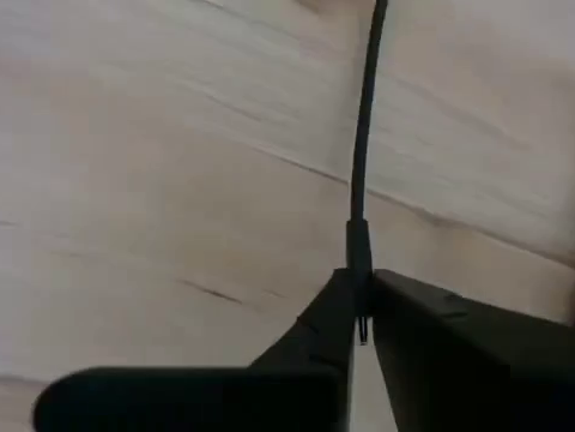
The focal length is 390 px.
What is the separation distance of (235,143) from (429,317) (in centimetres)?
8.5

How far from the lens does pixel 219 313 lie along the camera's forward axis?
5.11 inches

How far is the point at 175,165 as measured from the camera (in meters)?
0.126

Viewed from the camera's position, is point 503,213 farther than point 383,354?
Yes

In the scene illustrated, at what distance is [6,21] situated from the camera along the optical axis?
0.116 meters

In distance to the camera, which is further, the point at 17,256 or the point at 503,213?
the point at 503,213

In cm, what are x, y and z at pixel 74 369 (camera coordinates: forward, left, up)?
(12.1, 6.3, -4.6)

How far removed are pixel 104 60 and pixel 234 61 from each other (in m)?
0.038

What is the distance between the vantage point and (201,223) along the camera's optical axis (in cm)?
12.8

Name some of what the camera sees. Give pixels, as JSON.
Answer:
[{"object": "thin black cable", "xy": [363, 156]}, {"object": "cord", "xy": [353, 245]}]

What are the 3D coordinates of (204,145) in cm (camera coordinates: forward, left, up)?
(12.8, 2.6, 2.2)

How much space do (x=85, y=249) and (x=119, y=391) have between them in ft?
0.315

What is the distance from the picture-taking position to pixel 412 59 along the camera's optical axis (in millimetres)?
143

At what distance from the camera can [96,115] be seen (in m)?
0.121

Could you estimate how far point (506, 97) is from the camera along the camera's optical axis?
15.3 centimetres

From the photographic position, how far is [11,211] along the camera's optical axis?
117 millimetres

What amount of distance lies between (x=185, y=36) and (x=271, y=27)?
28 millimetres

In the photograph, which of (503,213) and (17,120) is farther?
(503,213)
